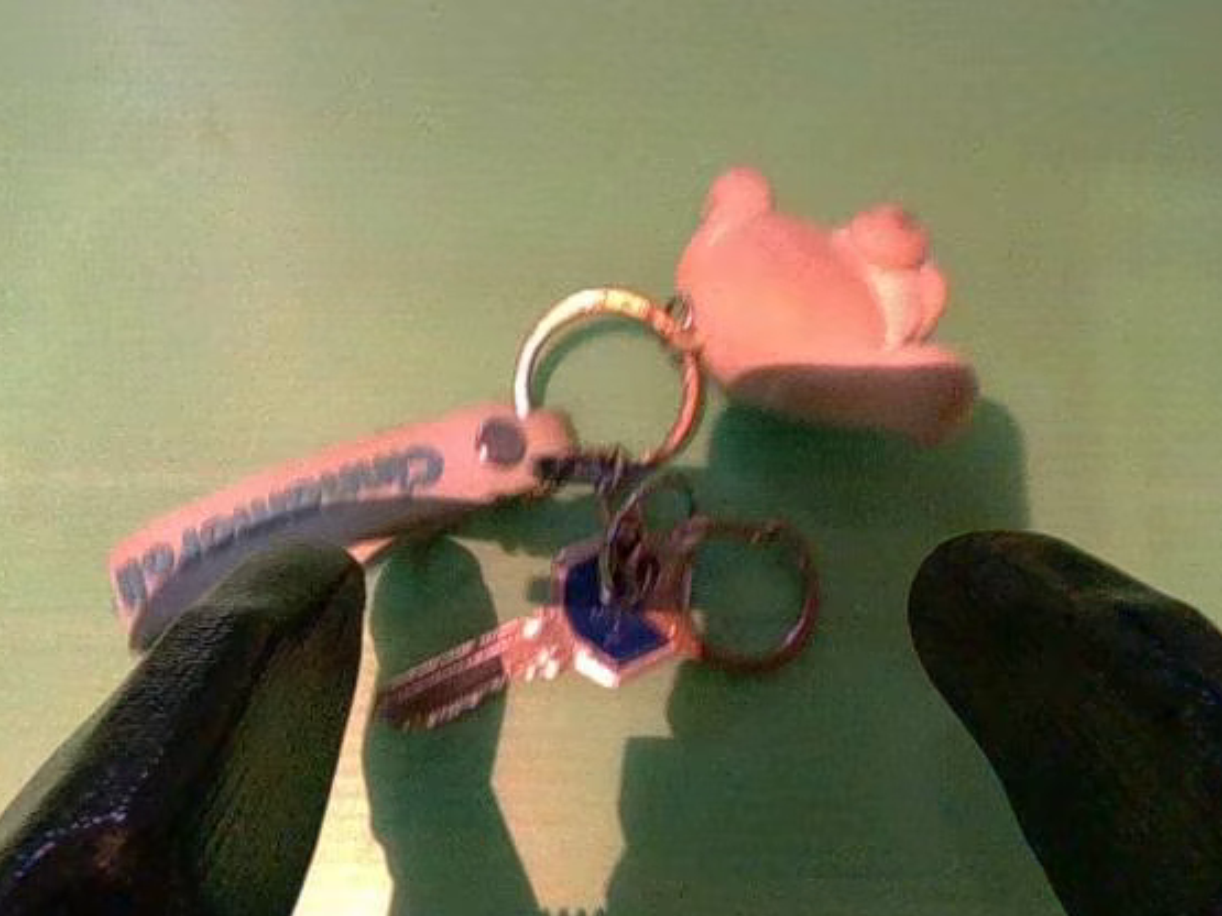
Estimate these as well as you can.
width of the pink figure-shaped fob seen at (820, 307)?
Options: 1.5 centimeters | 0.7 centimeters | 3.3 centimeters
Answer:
3.3 centimeters
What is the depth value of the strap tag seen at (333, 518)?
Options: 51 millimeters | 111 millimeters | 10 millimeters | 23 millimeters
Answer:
111 millimeters
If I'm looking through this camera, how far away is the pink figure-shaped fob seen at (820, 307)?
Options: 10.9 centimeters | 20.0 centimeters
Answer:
10.9 centimeters
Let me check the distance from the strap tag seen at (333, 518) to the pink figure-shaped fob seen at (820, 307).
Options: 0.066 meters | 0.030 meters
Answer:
0.066 meters
